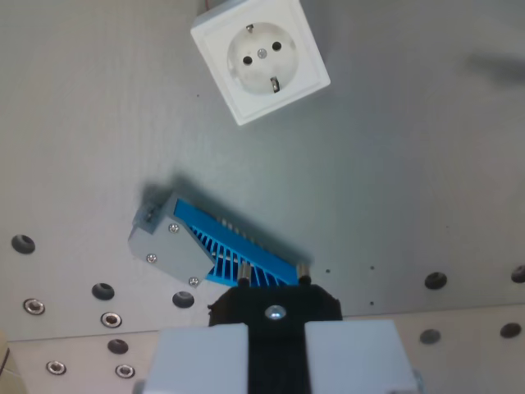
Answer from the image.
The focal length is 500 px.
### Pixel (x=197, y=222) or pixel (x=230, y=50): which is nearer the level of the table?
pixel (x=197, y=222)

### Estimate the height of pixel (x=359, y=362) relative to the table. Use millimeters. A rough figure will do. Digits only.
265

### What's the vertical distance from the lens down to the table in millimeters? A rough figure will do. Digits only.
337

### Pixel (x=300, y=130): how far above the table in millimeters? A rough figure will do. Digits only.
0

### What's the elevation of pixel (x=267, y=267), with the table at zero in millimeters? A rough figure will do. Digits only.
27

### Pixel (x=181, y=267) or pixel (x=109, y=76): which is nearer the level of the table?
pixel (x=109, y=76)

